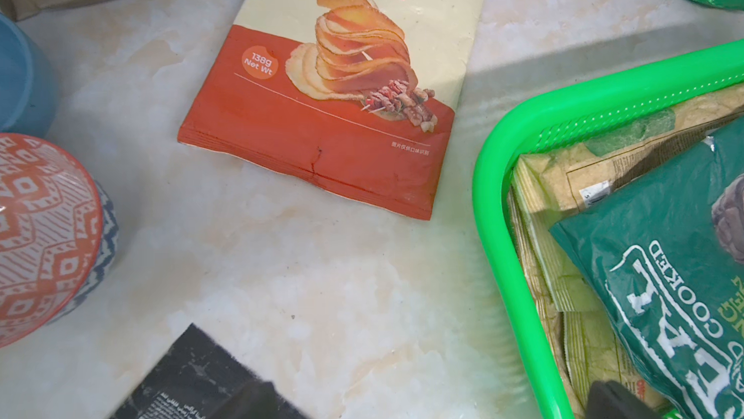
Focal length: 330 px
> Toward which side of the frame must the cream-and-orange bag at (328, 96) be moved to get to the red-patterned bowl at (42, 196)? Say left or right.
left
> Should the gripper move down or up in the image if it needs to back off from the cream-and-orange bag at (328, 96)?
down
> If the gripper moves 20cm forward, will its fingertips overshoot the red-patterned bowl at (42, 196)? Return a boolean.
true
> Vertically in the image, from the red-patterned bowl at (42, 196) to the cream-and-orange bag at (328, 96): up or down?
up
